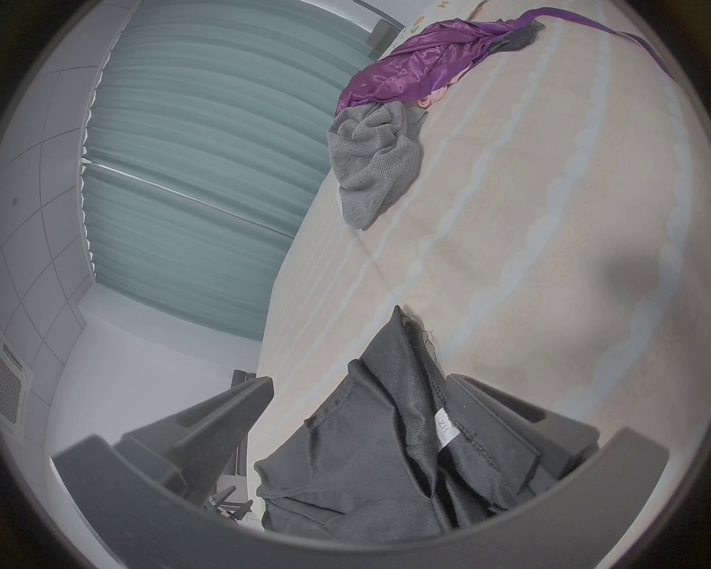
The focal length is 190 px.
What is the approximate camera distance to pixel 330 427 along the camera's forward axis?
0.189 meters

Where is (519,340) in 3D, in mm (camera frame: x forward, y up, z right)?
(84, -31, 91)

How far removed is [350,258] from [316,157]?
1278mm

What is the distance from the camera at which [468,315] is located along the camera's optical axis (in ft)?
0.386

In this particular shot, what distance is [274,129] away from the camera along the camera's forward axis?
1019mm

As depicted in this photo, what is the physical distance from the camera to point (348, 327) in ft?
0.823

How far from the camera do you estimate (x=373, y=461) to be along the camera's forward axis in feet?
0.405

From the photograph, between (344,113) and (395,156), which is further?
(344,113)

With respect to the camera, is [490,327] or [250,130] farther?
[250,130]

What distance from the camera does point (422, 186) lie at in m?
0.204

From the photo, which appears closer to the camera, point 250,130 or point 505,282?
point 505,282

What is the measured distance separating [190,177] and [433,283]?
1.793 m

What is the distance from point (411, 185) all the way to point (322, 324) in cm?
26.0

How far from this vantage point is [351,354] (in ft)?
0.732

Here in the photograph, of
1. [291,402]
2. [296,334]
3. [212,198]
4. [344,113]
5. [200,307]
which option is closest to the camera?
[344,113]

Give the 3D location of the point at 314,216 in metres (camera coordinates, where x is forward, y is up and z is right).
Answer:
(0.812, 0.303, -0.179)

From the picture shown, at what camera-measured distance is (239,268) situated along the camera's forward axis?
1.679m

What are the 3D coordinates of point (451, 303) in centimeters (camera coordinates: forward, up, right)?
(13.2, -1.4, 7.1)

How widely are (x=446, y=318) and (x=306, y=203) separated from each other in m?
1.516

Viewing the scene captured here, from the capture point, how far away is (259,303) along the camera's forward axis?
2.017m

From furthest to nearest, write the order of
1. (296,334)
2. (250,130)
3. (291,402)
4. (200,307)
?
(200,307) → (250,130) → (296,334) → (291,402)

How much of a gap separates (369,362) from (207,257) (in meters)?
1.982

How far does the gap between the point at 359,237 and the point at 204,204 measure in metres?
1.620
